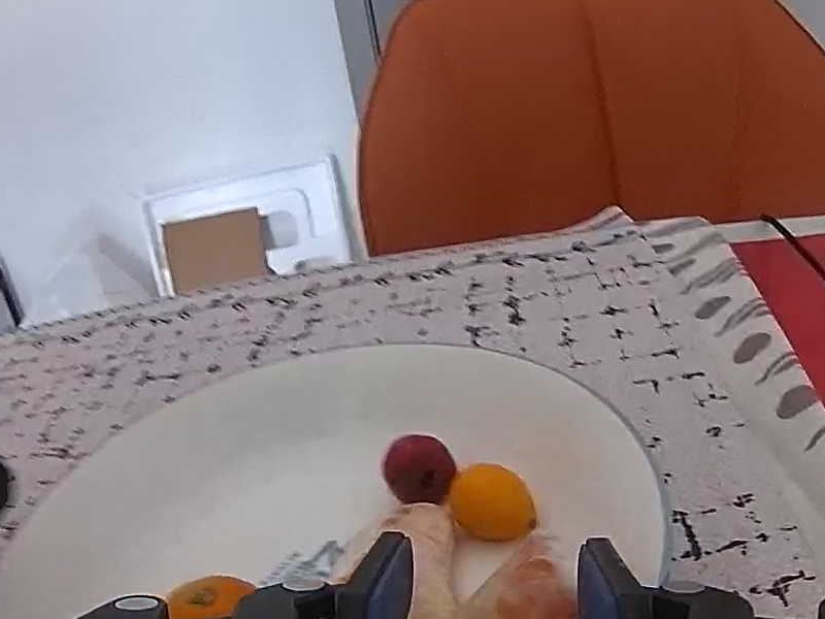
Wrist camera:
camera-frame move from the red fruit seen at (420, 470) to the small orange fruit seen at (489, 498): 23 mm right, 6 mm down and 19 mm back
Moving the white plate seen at (254, 470) over to the red fruit seen at (420, 470) requires a horizontal shift in the frame to the right.
